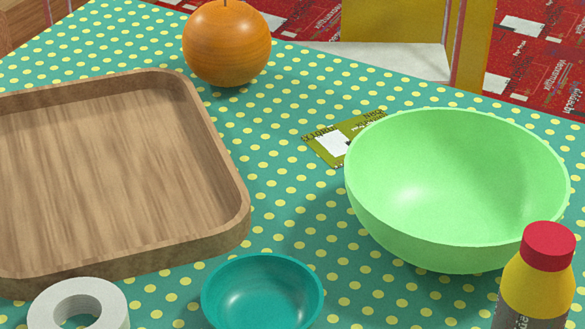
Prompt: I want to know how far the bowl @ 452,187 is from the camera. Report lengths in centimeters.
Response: The depth is 71cm.

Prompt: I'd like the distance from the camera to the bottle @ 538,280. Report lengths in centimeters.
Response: I'd say 51cm.

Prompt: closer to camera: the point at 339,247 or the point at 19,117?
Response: The closer one is the point at 339,247.

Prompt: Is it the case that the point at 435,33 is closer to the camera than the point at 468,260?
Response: no

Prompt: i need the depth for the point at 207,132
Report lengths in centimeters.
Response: Somewhere near 75cm.

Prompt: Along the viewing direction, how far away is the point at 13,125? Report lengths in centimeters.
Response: The depth is 78cm.

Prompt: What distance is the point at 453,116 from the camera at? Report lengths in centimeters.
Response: The camera is 71cm from the point at 453,116.

